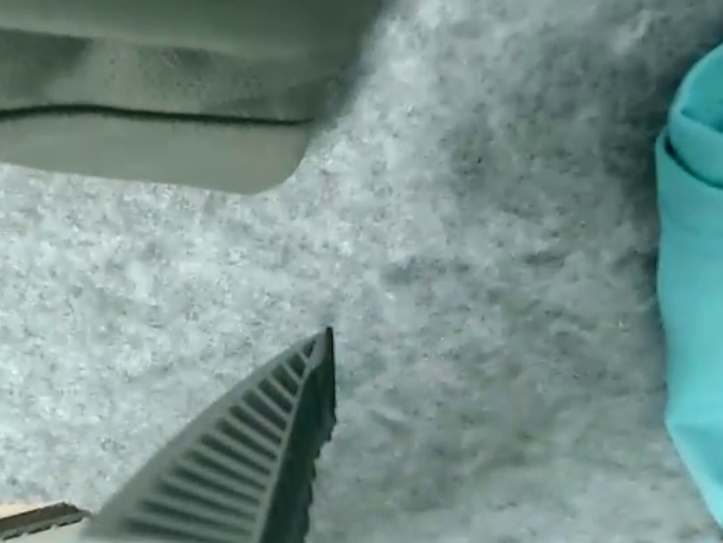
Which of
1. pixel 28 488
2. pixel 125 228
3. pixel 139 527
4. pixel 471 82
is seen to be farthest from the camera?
pixel 28 488

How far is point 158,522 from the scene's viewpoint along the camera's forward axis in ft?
0.266

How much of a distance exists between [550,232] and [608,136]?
26mm

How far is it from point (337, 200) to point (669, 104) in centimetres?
7.4

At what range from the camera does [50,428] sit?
20.6 centimetres

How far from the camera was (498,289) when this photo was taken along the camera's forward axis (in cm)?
15.9

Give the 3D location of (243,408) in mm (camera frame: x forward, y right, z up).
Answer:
(103, -19, -22)

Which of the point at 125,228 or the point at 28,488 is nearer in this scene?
the point at 125,228

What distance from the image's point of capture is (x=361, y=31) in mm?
122

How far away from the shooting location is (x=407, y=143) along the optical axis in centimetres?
13.8

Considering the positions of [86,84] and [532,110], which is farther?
[532,110]

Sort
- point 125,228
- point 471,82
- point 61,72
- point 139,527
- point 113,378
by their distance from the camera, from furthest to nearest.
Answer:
1. point 113,378
2. point 125,228
3. point 471,82
4. point 61,72
5. point 139,527

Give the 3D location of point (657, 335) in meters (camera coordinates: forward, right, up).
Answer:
(0.162, 0.077, -0.017)

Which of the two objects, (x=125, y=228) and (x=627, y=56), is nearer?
(x=627, y=56)

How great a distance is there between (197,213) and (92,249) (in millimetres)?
31

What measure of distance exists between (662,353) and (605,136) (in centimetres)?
6.7

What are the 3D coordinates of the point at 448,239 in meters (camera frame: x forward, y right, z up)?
(0.151, 0.021, 0.008)

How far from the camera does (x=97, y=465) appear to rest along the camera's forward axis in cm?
21.7

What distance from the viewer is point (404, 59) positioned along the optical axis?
12.6cm

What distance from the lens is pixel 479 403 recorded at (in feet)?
0.610

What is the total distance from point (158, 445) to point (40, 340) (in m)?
0.050

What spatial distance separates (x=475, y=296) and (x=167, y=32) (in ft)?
0.320

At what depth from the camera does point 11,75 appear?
9.9 cm
